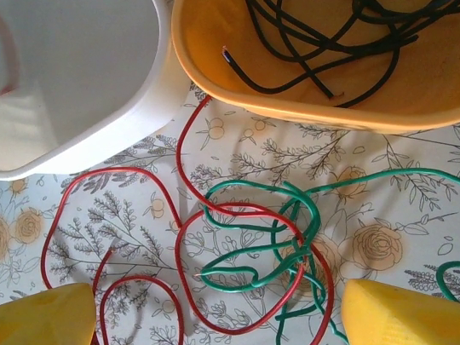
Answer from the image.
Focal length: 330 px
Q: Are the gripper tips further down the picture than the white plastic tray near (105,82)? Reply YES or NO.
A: YES
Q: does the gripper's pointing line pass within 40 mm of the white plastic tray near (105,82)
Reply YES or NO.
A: NO
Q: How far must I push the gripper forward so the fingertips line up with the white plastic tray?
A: 199 mm
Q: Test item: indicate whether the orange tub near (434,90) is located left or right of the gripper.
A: right
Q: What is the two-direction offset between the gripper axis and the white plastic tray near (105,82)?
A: 86 mm to the left, 25 mm up
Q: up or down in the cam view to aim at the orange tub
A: up
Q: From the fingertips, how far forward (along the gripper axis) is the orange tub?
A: 118 mm
